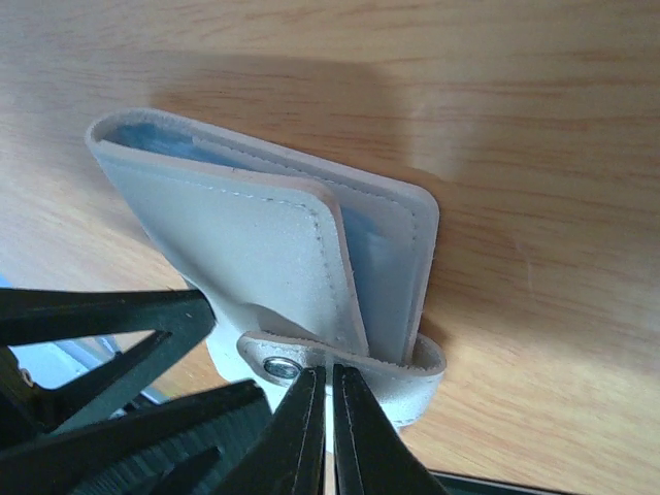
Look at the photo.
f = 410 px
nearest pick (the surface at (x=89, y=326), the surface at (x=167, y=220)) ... The surface at (x=167, y=220).
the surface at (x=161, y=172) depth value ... 0.079m.
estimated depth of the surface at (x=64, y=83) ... 0.114m.
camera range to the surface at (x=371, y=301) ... 0.084m.
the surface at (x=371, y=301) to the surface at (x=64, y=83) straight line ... 0.107m.
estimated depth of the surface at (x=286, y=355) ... 0.095m.
